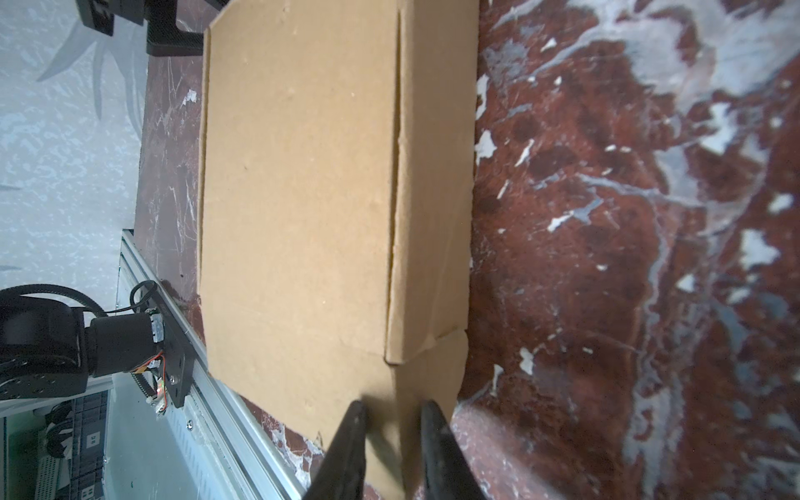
how far sideways is the box near x=337, y=134 from the tool tip
Answer: 1.6 centimeters left
How far should the end effector advance along its axis to be level with the box near x=337, y=134?
Answer: approx. 4.2 centimeters
From the end effector's own viewpoint, up or down to point at the box near x=337, y=134?
Answer: up
